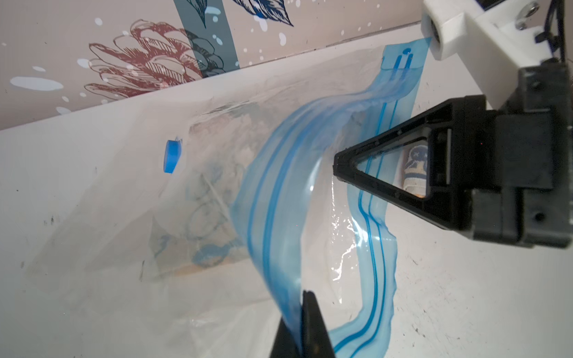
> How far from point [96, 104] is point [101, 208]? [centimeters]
Estimated: 25.4 centimeters.
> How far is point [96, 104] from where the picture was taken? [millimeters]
It's about 513 millimeters away.
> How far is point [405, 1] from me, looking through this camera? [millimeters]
Roughly 564 millimeters from the viewpoint.
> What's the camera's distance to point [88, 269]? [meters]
Around 0.348 meters.
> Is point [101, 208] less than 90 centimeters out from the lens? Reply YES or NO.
YES
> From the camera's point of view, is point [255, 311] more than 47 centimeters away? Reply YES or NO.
NO
